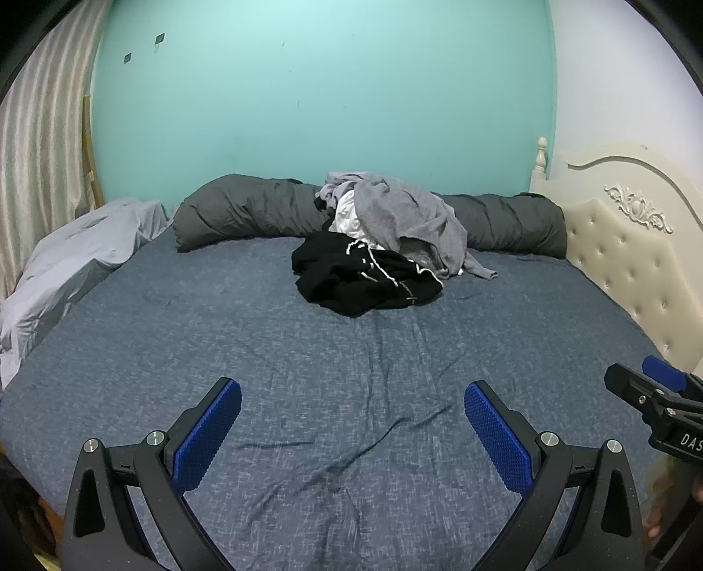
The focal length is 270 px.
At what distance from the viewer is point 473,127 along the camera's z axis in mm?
1064

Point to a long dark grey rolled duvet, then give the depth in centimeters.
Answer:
[246,211], 93.0 centimeters

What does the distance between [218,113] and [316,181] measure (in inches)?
26.04

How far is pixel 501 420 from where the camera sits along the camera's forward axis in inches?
3.02

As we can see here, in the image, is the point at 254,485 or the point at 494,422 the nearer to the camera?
the point at 494,422

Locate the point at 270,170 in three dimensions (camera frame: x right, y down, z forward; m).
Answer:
(-0.399, -0.639, 1.189)

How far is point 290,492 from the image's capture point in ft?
0.991

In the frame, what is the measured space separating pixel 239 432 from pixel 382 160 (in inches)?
49.08

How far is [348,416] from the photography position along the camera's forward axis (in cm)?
42.8

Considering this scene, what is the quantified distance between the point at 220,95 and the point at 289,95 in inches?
14.67

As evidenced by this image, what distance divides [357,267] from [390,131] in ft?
2.825

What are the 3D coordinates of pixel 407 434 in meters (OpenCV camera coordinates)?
(0.091, 0.220, 0.401)

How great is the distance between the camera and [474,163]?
1.170m

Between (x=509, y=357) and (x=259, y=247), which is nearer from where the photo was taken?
(x=509, y=357)

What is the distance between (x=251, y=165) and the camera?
1167mm

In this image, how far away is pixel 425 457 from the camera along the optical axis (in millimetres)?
364

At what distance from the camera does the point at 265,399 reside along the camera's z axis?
0.439 metres

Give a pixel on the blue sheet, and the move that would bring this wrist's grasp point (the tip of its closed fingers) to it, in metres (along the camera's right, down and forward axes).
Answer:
(308,374), offset (-0.082, 0.105, 0.365)

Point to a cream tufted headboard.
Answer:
(628, 264)

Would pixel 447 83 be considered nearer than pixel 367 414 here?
No
